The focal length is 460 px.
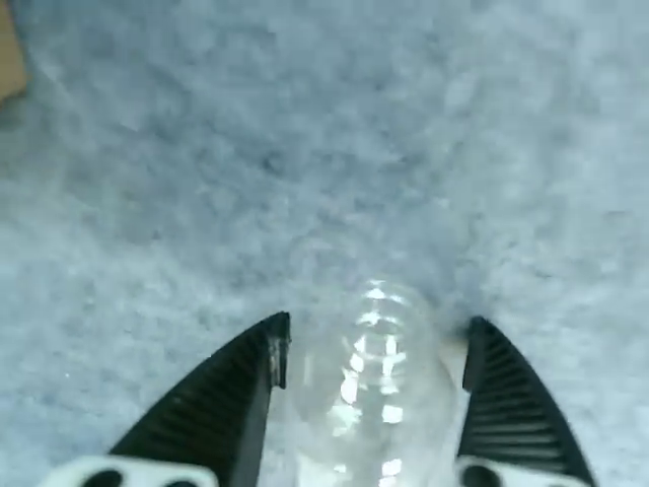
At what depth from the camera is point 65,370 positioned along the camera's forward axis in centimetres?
15.4

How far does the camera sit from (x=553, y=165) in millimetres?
92

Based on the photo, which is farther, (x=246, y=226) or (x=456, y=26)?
(x=246, y=226)

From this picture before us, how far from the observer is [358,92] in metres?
0.089

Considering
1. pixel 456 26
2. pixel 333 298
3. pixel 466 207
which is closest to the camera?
pixel 456 26

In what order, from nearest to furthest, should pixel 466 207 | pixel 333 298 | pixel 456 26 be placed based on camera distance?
pixel 456 26 → pixel 466 207 → pixel 333 298

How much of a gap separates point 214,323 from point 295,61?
3.08 inches

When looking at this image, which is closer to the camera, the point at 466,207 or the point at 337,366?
the point at 466,207

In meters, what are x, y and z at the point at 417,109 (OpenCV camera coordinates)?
(0.016, -0.026, 0.089)

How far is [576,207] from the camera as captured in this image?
9.7cm

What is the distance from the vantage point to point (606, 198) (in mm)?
95

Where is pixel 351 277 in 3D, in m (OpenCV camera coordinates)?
(0.004, 0.008, 0.116)

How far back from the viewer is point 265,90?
0.091 m

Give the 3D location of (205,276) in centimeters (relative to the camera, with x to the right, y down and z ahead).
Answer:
(-3.5, 0.9, 12.2)

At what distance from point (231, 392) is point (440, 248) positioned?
5.6 centimetres

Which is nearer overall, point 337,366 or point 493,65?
point 493,65

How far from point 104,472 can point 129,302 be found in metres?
0.068

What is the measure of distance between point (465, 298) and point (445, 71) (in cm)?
5.6

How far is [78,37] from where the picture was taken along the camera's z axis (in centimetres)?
8.9

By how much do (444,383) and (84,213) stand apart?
0.102 metres

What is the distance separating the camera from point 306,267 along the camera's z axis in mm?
116

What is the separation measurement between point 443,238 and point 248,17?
6.1 cm

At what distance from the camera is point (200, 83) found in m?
0.092
